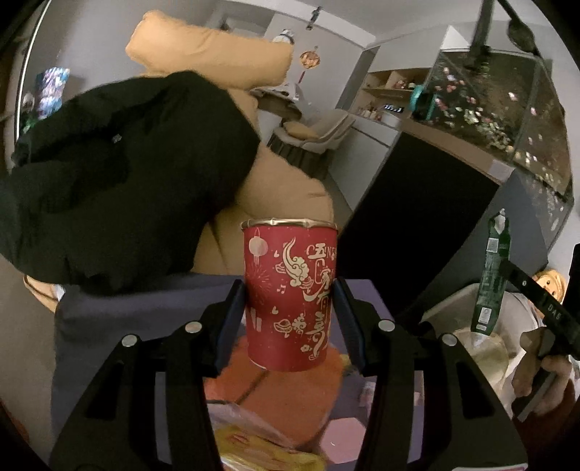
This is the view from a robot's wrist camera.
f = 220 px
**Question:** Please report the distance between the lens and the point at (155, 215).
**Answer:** Approximately 26.7 cm.

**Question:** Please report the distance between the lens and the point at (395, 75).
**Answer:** Approximately 196.4 cm.

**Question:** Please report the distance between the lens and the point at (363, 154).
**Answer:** Approximately 230.3 cm.

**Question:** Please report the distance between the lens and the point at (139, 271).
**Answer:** Approximately 23.9 cm.

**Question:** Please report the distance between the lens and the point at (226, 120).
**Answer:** Approximately 46.1 cm.

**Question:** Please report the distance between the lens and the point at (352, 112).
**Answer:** Approximately 294.9 cm.

